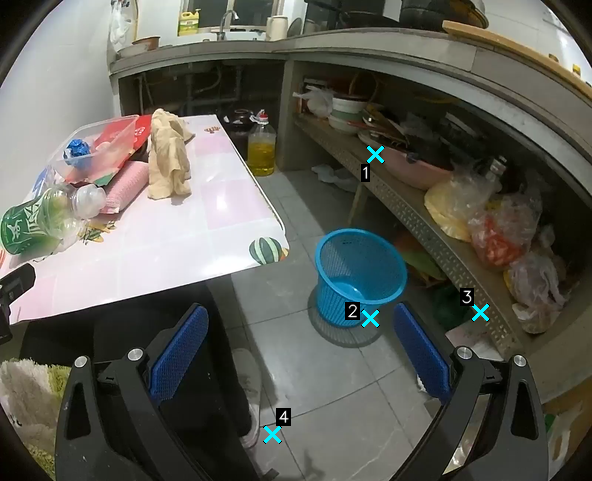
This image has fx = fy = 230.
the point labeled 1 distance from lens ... 73.8cm.
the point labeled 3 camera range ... 37.0cm.
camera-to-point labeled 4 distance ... 40.1cm.
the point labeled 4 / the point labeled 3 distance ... 56.5cm.
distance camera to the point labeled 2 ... 68.7cm.
